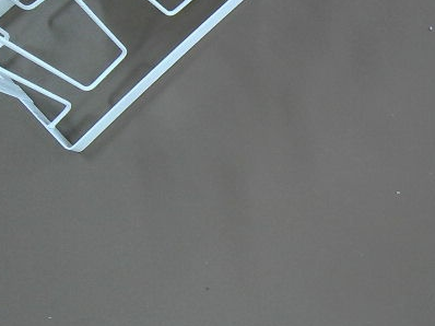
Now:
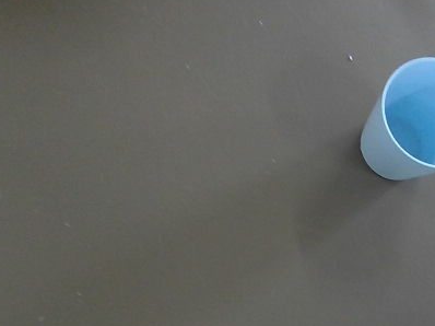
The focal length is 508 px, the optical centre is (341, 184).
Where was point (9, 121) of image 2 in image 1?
out of view
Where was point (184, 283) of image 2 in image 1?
out of view
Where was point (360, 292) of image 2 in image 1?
out of view
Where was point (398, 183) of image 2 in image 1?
out of view
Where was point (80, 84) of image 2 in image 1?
out of view
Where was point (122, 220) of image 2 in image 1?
out of view
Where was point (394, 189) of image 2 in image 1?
out of view
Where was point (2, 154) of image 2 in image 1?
out of view
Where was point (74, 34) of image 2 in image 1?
out of view
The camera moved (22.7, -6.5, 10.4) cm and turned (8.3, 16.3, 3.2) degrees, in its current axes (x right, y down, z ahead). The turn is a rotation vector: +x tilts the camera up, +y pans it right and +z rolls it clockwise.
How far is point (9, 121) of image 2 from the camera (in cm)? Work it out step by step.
Same point in image 1: out of view, so can't triangulate
Estimated depth ≈ 33.8 cm
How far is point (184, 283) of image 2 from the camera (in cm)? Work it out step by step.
Same point in image 1: out of view, so can't triangulate
Estimated depth ≈ 34.4 cm
